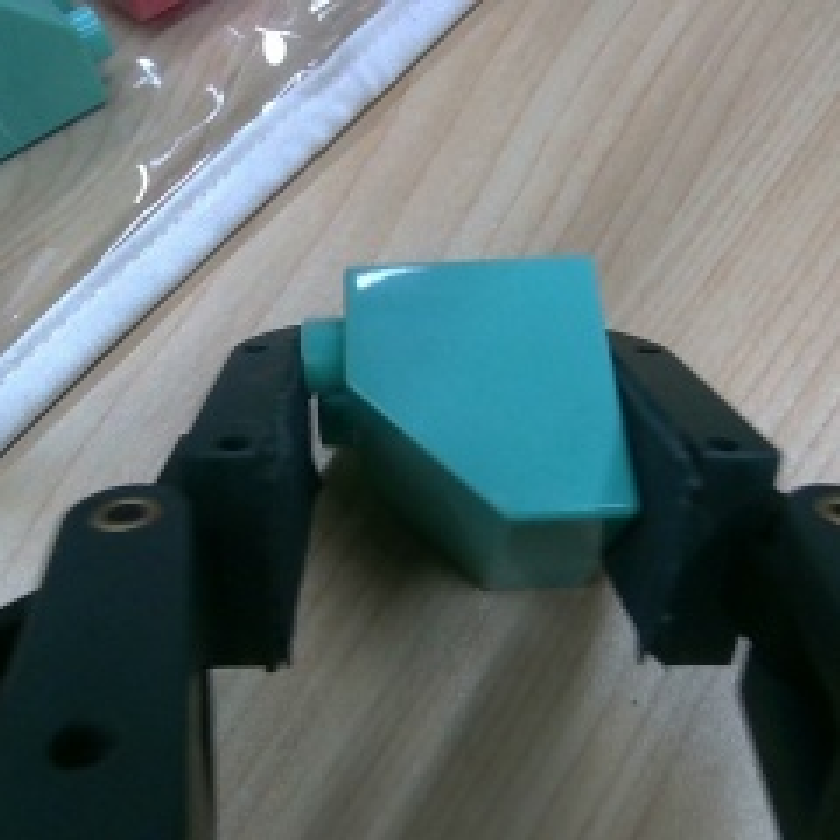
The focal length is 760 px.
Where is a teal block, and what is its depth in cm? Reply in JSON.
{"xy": [481, 411], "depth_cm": 7.8}
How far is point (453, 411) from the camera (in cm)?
7.8
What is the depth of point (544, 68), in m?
0.146
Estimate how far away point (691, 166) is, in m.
0.135
